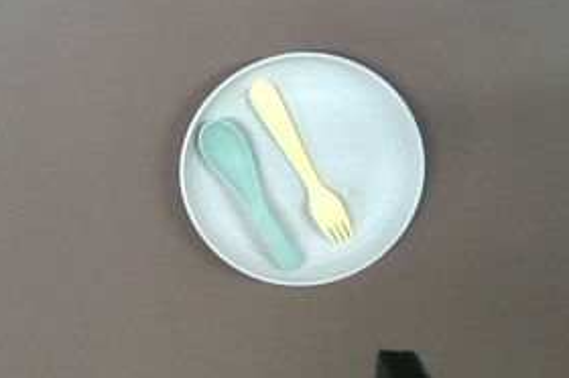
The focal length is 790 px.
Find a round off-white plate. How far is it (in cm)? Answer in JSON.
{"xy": [356, 124], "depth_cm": 65.6}
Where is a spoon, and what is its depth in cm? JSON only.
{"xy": [224, 149], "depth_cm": 65.7}
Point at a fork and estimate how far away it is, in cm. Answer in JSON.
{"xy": [330, 212], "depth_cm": 66.8}
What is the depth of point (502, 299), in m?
0.687
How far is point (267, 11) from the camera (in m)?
0.640
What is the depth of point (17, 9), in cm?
64.2
